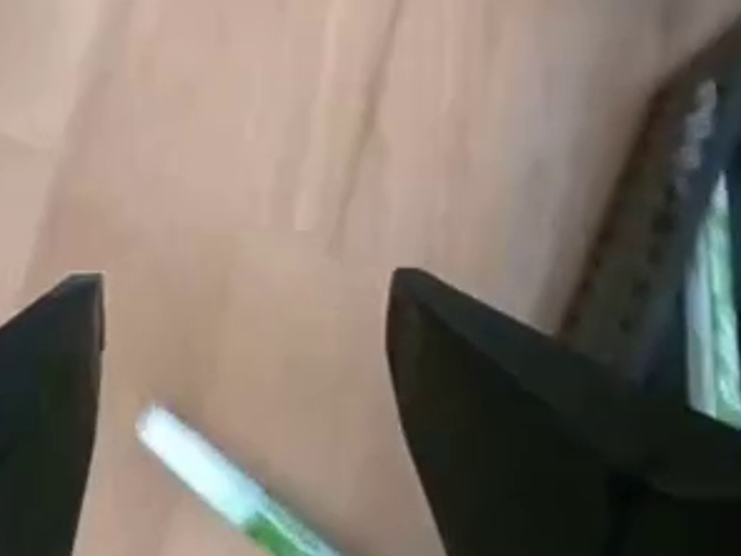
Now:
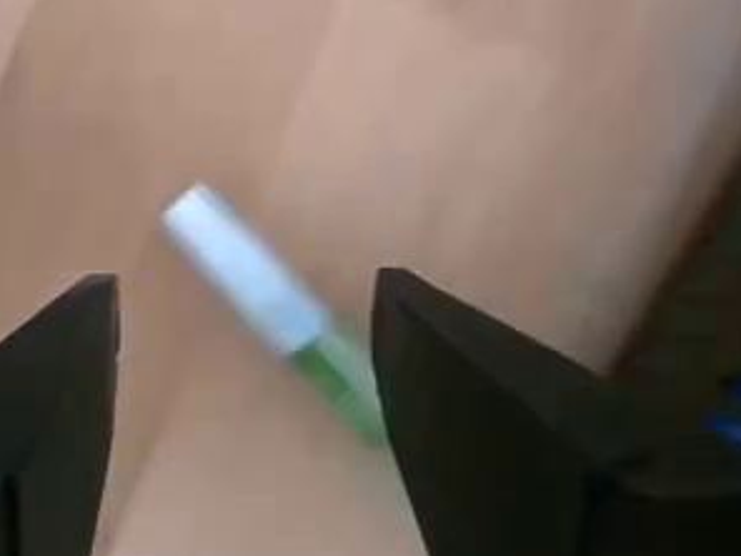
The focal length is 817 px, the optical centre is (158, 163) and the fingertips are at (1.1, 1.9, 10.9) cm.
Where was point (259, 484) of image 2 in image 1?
out of view
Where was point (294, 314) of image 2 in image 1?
[238, 495]
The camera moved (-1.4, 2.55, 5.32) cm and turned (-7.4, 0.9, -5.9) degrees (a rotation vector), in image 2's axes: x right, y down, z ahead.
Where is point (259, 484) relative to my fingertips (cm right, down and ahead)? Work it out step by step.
In image 1: out of view, so can't triangulate
Depth by eye ≈ 13.9 cm
Right of the camera = (x − centre x) × depth ÷ focal length = (259 − 158) × 13.9 ÷ 817 = 1.7 cm
Down from the camera = (y − centre y) × depth ÷ focal length = (484 − 163) × 13.9 ÷ 817 = 5.5 cm
From the fingertips = (right, down, depth) − fingertips = (1.7, 5.5, 13.9) − (1.1, 1.9, 10.9) = (0.6, 3.6, 3.0) cm
Would closing now pinch that exact spot? no
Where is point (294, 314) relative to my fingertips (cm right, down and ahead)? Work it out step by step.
In image 1: (238, 495)
Lens distortion: small
With the camera's turn undone = (238, 495) rotated by (7.4, -0.9, 5.9) degrees = (194, 383)
Disparity in x = 194 − 294 = -100 px
Pixels from centre = 194 − 158 = 36 px
Depth = (focal length × move right − pixels from centre × move ahead) ÷ disparity = (817 × (-1.4) − 36 × 5.32) ÷ (-100) = (-1143.8 − 191.52) ÷ (-100) = -1335.32 ÷ (-100) = 13.4 cm
Right of the camera = (x − centre x) × depth ÷ focal length = (294 − 158) × 13.4 ÷ 817 = 2.2 cm
Down from the camera = (y − centre y) × depth ÷ focal length = (314 − 163) × 13.4 ÷ 817 = 2.5 cm
From the fingertips = (right, down, depth) − fingertips = (2.2, 2.5, 13.4) − (1.1, 1.9, 10.9) = (1.1, 0.6, 2.5) cm
Would closing now pinch that exact spot? no
